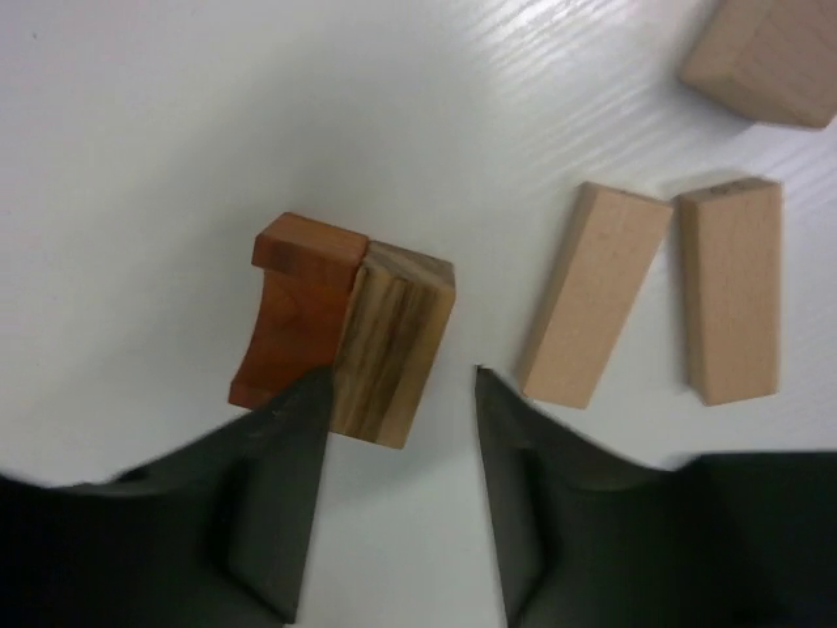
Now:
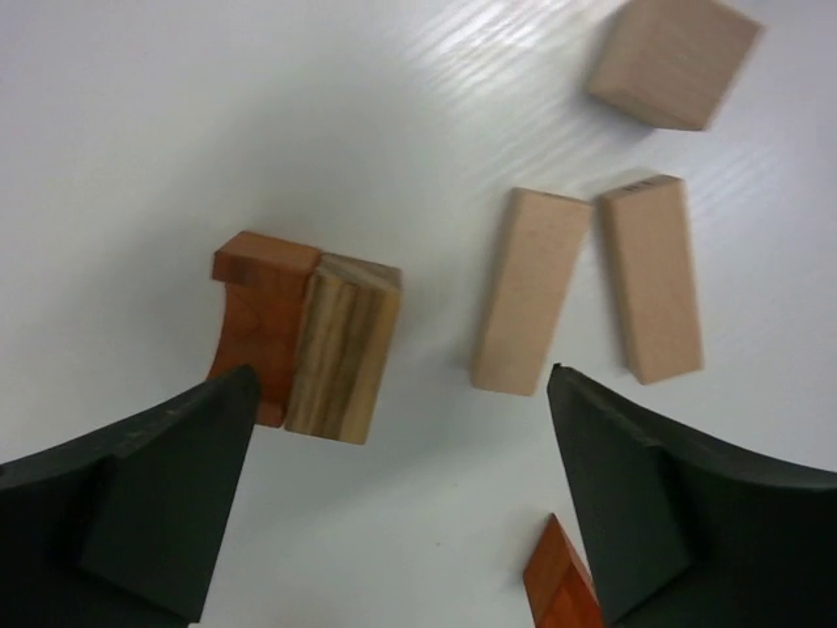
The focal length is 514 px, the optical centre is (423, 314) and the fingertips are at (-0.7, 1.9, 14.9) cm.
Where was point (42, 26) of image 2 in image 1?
out of view
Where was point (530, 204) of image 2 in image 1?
[604, 202]
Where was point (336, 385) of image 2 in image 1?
[378, 384]
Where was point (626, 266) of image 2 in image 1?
[705, 277]
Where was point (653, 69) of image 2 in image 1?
[768, 53]
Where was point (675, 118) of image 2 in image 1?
[787, 112]
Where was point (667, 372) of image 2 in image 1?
[736, 393]
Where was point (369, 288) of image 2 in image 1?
[421, 284]
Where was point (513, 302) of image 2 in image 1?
[574, 308]
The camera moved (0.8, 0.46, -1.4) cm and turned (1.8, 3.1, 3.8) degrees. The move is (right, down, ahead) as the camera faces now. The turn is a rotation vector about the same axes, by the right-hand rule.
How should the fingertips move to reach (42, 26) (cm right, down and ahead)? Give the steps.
Match in image 1: out of view, so can't triangulate
Depth ~ 15.5 cm
Right of the camera ~ -11.6 cm
Down from the camera ~ -8.8 cm
From the fingertips = (right, down, depth) - fingertips = (-11.6, -8.8, 15.5) - (-0.7, 1.9, 14.9) = (-10.9, -10.7, 0.6) cm
Would closing now pinch that exact spot? no
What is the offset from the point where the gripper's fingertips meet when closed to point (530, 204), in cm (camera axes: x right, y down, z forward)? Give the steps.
Match in image 1: (604, 202)
Lens distortion: small
With the camera's turn undone = (604, 202) rotated by (-1.8, -3.1, -3.8) degrees = (565, 210)
Shift in x = 565 - 530 = 35 px
Pixels from centre = 565 - 423 = 142 px
Depth = (focal length * move right - pixels from centre * move ahead) / shift = (514 * 0.8 - 142 * (-1.4)) / 35 = (411.2 - (-198.8)) / 35 = 610 / 35 = 17.4 cm
Right of the camera = (x - centre x) * depth / focal length = (530 - 423) * 17.4 / 514 = 3.6 cm
Down from the camera = (y - centre y) * depth / focal length = (204 - 314) * 17.4 / 514 = -3.7 cm
From the fingertips = (right, down, depth) - fingertips = (3.6, -3.7, 17.4) - (-0.7, 1.9, 14.9) = (4.3, -5.6, 2.5) cm
Would closing now pinch that exact spot? no
